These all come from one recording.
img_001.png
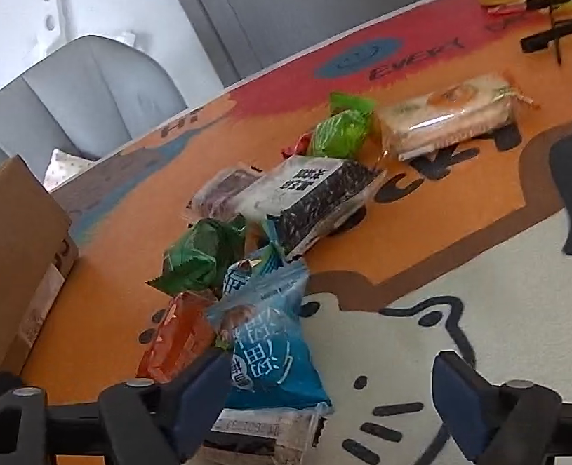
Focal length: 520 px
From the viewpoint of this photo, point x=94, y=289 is thirty-six centimetres away.
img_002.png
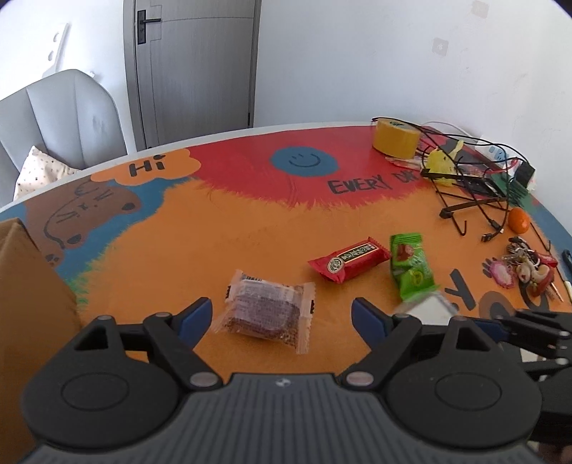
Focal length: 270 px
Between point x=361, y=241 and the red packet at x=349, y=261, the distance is three centimetres.
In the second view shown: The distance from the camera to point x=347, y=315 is nineteen centimetres.
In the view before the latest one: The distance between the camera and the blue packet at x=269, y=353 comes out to nineteen centimetres.
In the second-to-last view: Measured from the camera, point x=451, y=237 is twenty-four centimetres away.
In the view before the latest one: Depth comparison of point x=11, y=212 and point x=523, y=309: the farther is point x=11, y=212.
